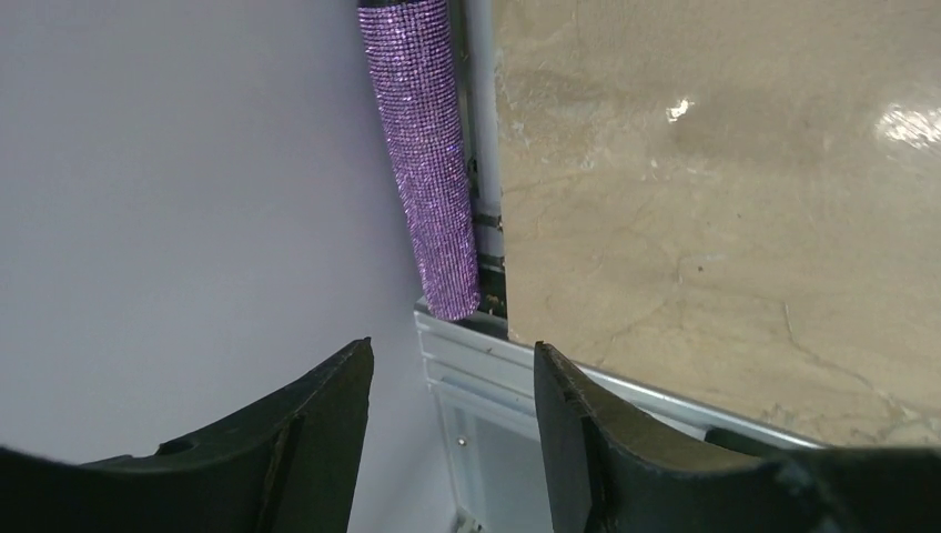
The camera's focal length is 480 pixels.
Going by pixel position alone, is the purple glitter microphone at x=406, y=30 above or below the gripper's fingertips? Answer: The purple glitter microphone at x=406, y=30 appears above the gripper's fingertips in the photo.
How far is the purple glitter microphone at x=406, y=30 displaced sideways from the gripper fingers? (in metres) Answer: About 0.022 metres to the left.
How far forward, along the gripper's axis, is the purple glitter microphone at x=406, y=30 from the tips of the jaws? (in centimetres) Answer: The purple glitter microphone at x=406, y=30: 12.8 centimetres.
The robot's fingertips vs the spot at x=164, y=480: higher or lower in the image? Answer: The robot's fingertips are higher in the image.
